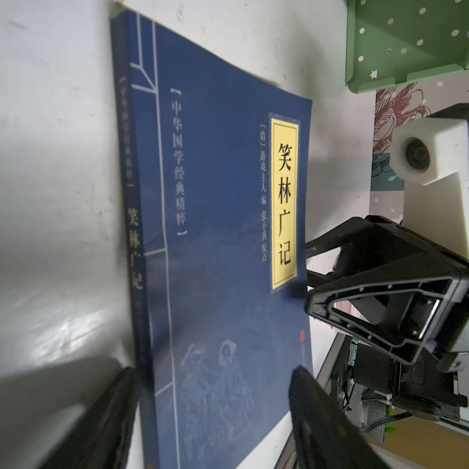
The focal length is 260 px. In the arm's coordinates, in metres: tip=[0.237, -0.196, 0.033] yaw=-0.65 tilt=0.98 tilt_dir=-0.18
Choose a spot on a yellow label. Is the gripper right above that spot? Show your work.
Yellow label: at (284, 131)
Where the gripper would land: (174, 364)
Gap right in the image: about 0.086 m
Gap up in the image: about 0.100 m
Image right, in the arm's axes = (cos(yaw), sin(yaw)) = (cos(-0.65), sin(-0.65)) = (0.796, -0.605)
Image up, in the arm's axes = (-sin(yaw), cos(yaw)) = (0.605, 0.796)
Move = gap right * image right + gap up * image up = 0.086 * (0.796, -0.605) + 0.100 * (0.605, 0.796) = (0.129, 0.028) m
Target = tip + move = (0.237, -0.196) + (0.129, 0.028) = (0.366, -0.168) m
Length of the move = sqrt(0.129^2 + 0.028^2) = 0.132 m
Lined up (within 0.02 m)? 0.132 >= 0.02, so no
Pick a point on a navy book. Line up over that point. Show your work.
Navy book: at (214, 132)
Where the gripper would land: (174, 364)
Gap right in the image: about 0.023 m
Gap up in the image: about 0.088 m
Image right, in the arm's axes = (cos(yaw), sin(yaw)) = (cos(-0.65), sin(-0.65)) = (0.796, -0.605)
Image up, in the arm's axes = (-sin(yaw), cos(yaw)) = (0.605, 0.796)
Move = gap right * image right + gap up * image up = 0.023 * (0.796, -0.605) + 0.088 * (0.605, 0.796) = (0.072, 0.056) m
Target = tip + move = (0.237, -0.196) + (0.072, 0.056) = (0.309, -0.140) m
Length of the move = sqrt(0.072^2 + 0.056^2) = 0.091 m
Lined up already (within 0.02 m)? 0.091 >= 0.02, so no
